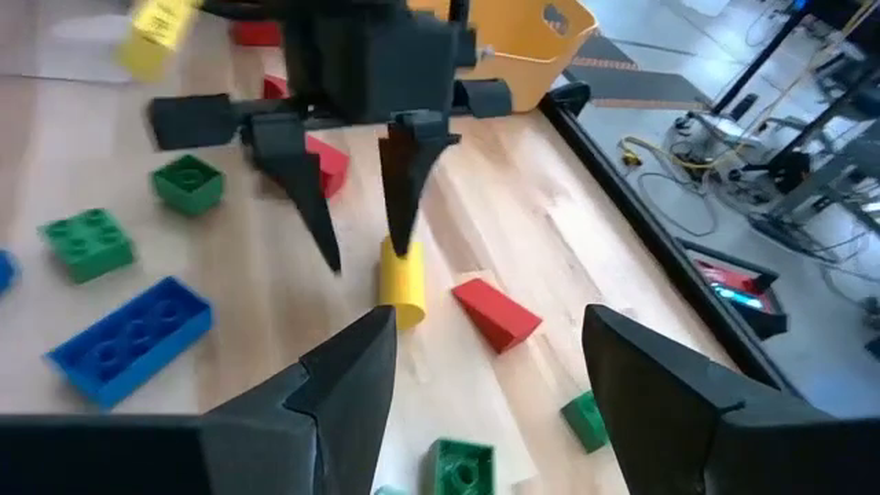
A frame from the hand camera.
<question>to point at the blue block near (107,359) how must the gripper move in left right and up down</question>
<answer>left by 173 mm, then down by 68 mm</answer>
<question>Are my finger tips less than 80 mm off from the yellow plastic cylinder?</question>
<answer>no</answer>
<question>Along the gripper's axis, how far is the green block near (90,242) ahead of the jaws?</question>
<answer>around 135 mm</answer>
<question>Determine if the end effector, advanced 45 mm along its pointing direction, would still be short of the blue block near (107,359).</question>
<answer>yes</answer>
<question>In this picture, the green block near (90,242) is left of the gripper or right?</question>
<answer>left</answer>
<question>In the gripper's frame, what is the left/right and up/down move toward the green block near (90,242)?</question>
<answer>left by 209 mm, then down by 27 mm</answer>
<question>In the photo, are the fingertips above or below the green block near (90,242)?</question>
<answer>below</answer>
